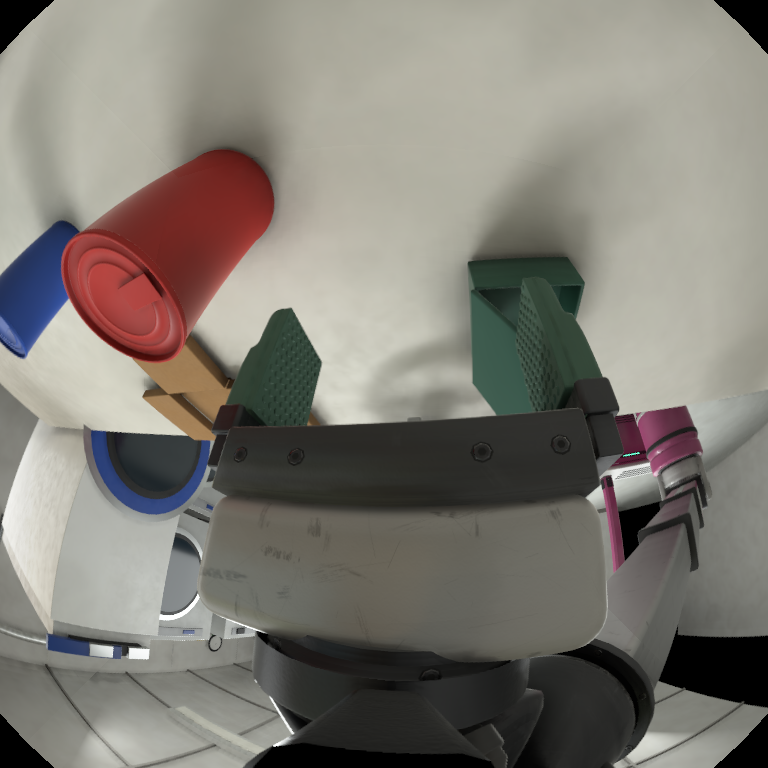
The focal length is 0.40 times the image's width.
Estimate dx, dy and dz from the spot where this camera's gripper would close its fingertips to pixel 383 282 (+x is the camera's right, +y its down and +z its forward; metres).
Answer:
(-0.011, -0.053, 0.099)

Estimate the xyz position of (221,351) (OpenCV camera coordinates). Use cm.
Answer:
(-18.2, -3.6, 30.7)

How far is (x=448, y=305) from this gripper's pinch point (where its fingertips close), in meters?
0.13

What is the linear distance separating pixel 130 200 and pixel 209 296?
0.216 ft

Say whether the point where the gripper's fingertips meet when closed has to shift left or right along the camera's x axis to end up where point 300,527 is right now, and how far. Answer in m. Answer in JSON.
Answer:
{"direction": "left", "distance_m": 0.029}

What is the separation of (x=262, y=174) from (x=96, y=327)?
138 millimetres

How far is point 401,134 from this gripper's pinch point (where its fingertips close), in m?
0.12

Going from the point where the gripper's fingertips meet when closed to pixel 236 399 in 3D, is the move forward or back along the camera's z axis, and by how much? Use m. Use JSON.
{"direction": "back", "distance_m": 0.032}

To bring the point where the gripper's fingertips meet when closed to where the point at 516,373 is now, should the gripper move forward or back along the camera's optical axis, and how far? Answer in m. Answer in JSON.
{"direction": "forward", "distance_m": 0.046}

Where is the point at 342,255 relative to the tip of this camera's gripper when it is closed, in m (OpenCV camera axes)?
(-0.041, -0.069, 0.081)

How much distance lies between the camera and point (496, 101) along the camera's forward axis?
11.1 cm

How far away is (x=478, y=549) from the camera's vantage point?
4.9 cm

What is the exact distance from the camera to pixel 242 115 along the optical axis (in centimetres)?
12.1

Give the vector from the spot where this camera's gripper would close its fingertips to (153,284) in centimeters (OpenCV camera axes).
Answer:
(-10.3, -1.4, -3.5)

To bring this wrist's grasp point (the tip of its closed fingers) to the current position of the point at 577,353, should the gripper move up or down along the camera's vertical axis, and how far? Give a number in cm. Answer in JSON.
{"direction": "down", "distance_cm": 1.7}

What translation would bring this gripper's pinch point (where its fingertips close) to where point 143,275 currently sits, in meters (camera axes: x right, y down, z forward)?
(-0.106, -0.017, -0.040)

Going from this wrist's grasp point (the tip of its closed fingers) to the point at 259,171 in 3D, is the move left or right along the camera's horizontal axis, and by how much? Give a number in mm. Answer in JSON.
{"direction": "left", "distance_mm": 91}

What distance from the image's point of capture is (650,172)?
11.5 centimetres

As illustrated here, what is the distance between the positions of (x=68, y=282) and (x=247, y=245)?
0.359ft

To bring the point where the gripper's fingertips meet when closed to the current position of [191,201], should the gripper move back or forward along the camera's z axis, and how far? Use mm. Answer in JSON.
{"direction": "back", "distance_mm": 24}
